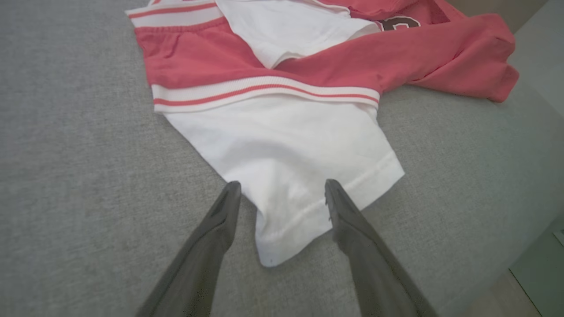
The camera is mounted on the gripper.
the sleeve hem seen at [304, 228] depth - 11 cm
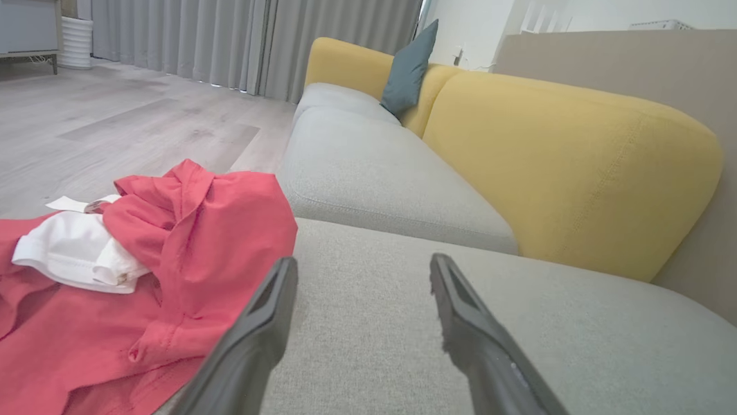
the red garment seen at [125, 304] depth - 23 cm
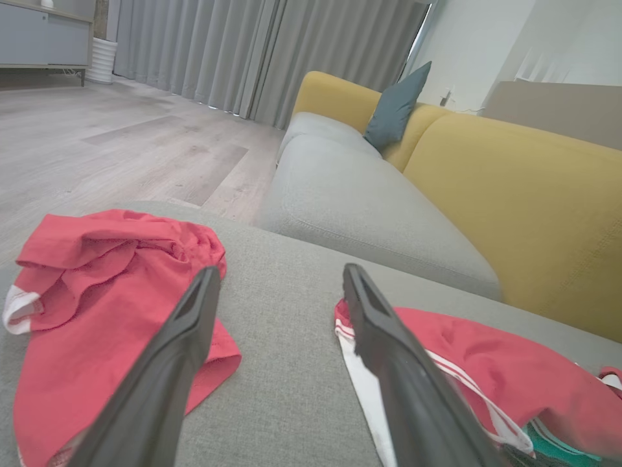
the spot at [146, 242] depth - 24 cm
